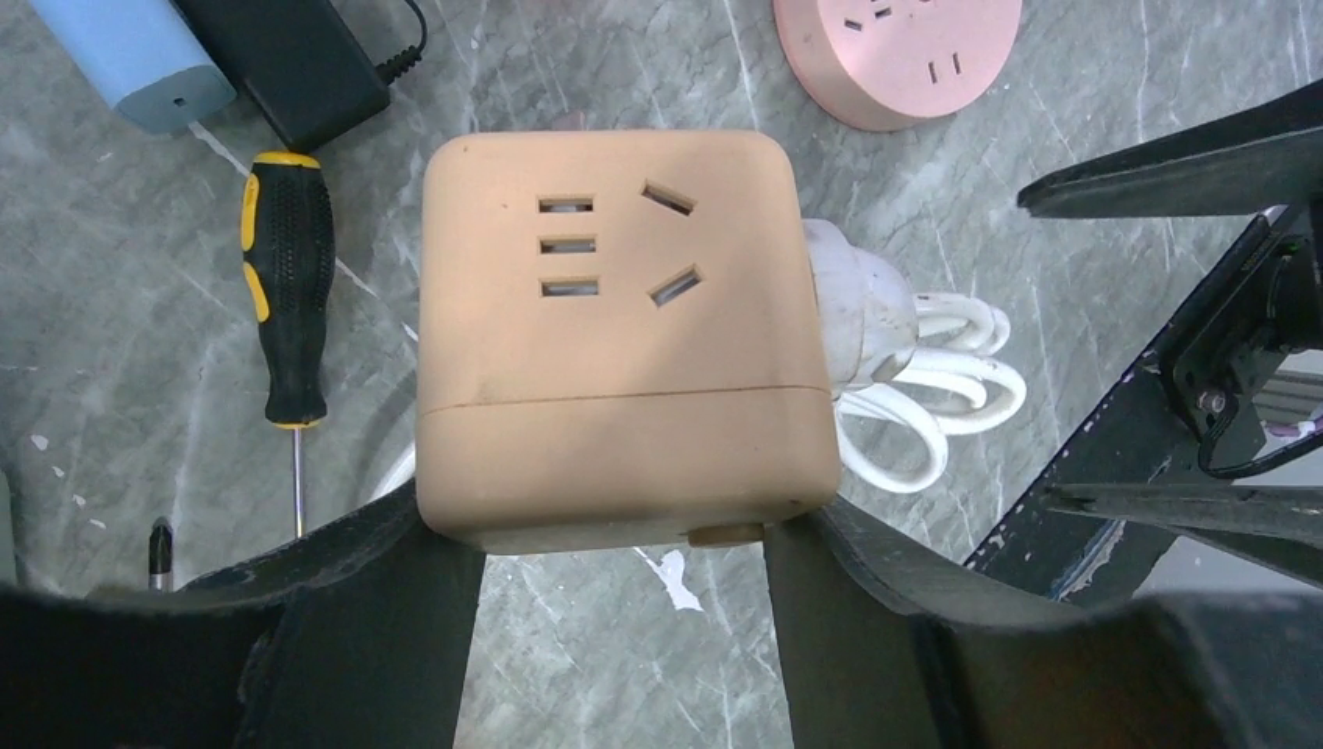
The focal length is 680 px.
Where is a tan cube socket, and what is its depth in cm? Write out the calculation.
Pixel: (617, 298)
Endpoints: (419, 344), (820, 338)
Size in the image = sqrt((820 - 419)^2 + (344 - 338)^2) = 401 px
True size ≈ 5.3 cm
Distance from the camera = focal length * true size / size in the image = 680 * 5.3 / 401 = 9.0 cm
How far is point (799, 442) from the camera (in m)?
0.087
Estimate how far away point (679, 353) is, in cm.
8.8
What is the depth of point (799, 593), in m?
0.109
